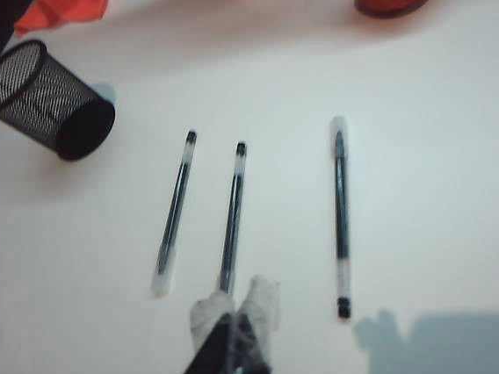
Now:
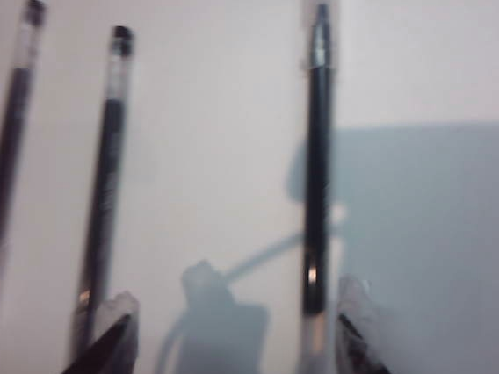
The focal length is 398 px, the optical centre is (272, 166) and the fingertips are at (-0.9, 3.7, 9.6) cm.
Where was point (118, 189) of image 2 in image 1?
[240, 215]
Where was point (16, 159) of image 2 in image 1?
[181, 206]
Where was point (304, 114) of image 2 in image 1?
[333, 178]
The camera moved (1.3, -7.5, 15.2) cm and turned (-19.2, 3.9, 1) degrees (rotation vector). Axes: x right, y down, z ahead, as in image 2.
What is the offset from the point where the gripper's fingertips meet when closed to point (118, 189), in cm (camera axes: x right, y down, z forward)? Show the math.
In image 1: (240, 215)
Lens distortion: small
With the camera's turn undone = (240, 215) rotated by (19.2, -3.9, -1) degrees = (211, 81)
Disparity in y = 81 - 189 = -108 px
Pixels from centre = 81 - 166 = -85 px
Depth = (focal length · move down - pixels from centre · move ahead) / disparity = (398 · (-7.5) - (-85) · 15.2) / (-108) = (-2985 - (-1292)) / (-108) = -1693 / (-108) = 15.7 cm
Right of the camera = (x - centre x) · depth / focal length = (118 - 272) · 15.7 / 398 = -6.1 cm
Down from the camera = (y - centre y) · depth / focal length = (189 - 166) · 15.7 / 398 = 0.9 cm
Offset = (right, down, depth) - fingertips = (-6.1, 0.9, 15.7) - (-0.9, 3.7, 9.6) = (-5.2, -2.8, 6.1) cm
Between the fingers? no
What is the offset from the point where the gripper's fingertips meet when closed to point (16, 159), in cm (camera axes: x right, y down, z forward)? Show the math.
In image 1: (181, 206)
Lens distortion: small
With the camera's turn undone = (181, 206) rotated by (19.2, -3.9, -1) degrees = (149, 72)
Disparity in x = 149 - 16 = 133 px
Pixels from centre = 149 - 272 = -123 px
Depth = (focal length · move right - pixels from centre · move ahead) / disparity = (398 · 1.3 - (-123) · 15.2) / 133 = (517.4 - (-1869.6)) / 133 = 2387 / 133 = 17.9 cm
Right of the camera = (x - centre x) · depth / focal length = (16 - 272) · 17.9 / 398 = -11.5 cm
Down from the camera = (y - centre y) · depth / focal length = (159 - 166) · 17.9 / 398 = -0.3 cm
Offset = (right, down, depth) - fingertips = (-11.5, -0.3, 17.9) - (-0.9, 3.7, 9.6) = (-10.6, -4.0, 8.3) cm
Between the fingers? no
